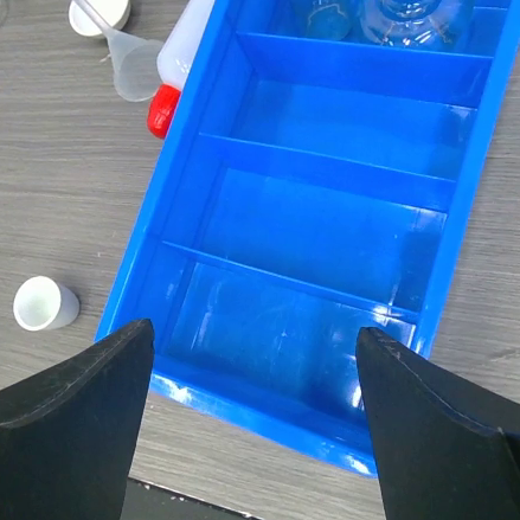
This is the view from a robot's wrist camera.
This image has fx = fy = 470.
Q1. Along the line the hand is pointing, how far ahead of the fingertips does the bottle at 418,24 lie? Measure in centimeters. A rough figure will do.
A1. 24 centimeters.

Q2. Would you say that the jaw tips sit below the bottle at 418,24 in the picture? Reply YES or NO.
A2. YES.

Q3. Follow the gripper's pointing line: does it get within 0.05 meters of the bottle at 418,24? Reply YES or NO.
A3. NO.

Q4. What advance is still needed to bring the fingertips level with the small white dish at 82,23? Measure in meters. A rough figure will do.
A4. 0.40 meters.

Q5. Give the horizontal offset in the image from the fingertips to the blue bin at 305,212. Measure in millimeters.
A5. 36 millimeters to the right.

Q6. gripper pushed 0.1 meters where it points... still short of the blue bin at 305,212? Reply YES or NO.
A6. YES.

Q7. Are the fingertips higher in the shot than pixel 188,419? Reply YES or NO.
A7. YES.

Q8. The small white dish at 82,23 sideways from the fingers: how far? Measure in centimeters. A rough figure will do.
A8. 17 centimeters to the left.

